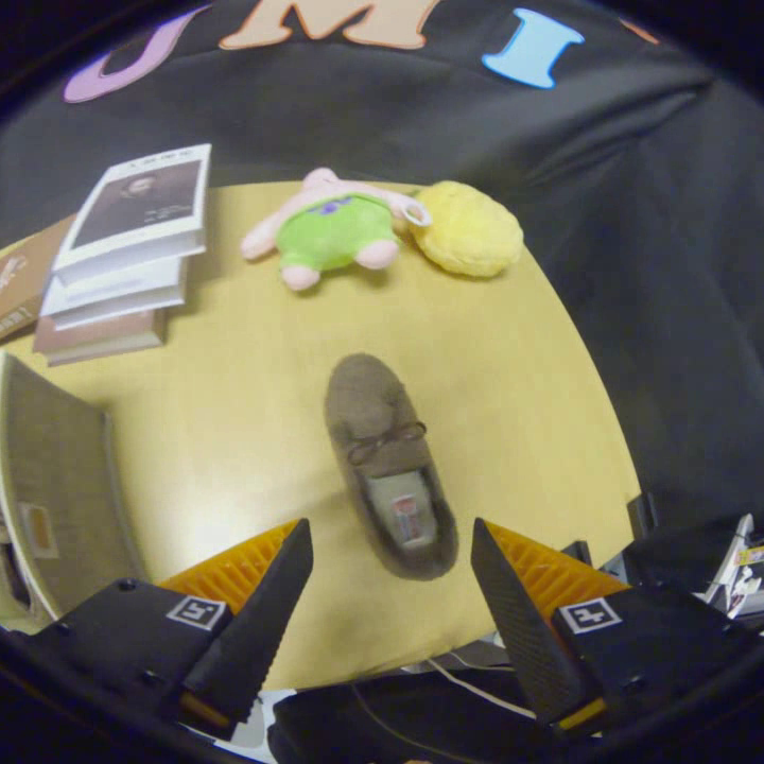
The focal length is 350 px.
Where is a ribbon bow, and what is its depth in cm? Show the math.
Pixel: (411, 431)
Edge pixels: (348, 456), (422, 423)
Size in pixels = √((422 − 348)² + (456 − 423)²) = 81 px
Real size ≈ 6.9 cm
Distance from the camera = focal length × real size ÷ size in pixels = 350 × 6.9 ÷ 81 = 29.8 cm
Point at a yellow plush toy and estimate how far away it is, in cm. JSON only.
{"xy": [467, 242], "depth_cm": 42.7}
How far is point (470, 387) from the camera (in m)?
0.42
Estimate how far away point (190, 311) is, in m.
0.34
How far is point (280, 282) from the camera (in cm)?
39.7
